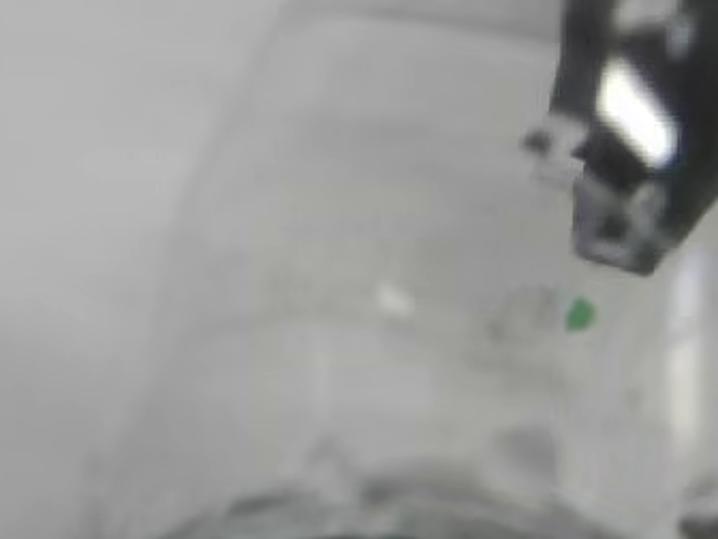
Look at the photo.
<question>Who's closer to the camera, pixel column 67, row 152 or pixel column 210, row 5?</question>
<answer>Pixel column 67, row 152</answer>
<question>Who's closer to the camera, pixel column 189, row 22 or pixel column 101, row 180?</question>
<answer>Pixel column 101, row 180</answer>
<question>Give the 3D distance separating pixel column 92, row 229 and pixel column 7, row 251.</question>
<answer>32 millimetres</answer>
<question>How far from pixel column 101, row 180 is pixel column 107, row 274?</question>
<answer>74 millimetres</answer>
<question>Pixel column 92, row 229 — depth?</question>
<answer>364 millimetres</answer>
